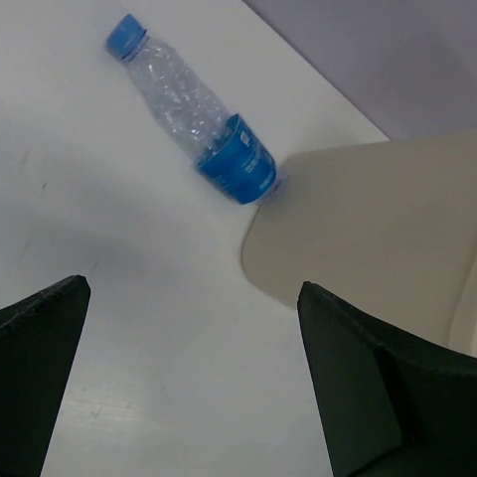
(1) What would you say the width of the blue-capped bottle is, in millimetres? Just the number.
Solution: 58
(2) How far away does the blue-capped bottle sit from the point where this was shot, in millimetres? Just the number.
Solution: 372
